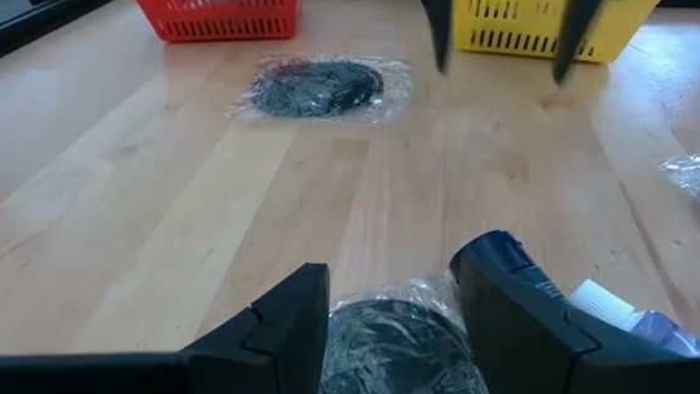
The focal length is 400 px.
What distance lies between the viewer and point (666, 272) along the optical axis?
0.560 ft

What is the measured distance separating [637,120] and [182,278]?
0.951ft

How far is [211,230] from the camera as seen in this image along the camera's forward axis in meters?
0.198

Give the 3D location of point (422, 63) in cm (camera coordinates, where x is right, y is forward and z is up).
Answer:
(6.0, 32.9, 11.0)

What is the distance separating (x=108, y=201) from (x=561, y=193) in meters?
0.242

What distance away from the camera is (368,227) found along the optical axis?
19.5 centimetres

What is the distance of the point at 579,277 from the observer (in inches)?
6.70

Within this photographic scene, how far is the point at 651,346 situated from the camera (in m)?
0.060

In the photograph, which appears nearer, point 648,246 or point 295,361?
point 295,361

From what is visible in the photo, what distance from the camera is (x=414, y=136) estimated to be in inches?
9.92

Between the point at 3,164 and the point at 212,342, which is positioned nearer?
the point at 212,342

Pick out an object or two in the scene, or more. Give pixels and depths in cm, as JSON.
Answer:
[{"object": "round dark grey packet", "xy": [388, 342], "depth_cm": 14.7}]

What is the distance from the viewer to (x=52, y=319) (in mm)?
163

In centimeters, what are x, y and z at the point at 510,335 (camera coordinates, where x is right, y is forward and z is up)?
(3.1, 7.7, -2.7)

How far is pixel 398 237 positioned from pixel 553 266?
0.229ft

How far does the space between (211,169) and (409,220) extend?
118 mm

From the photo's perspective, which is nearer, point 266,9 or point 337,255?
point 337,255

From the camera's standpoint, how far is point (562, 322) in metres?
0.067
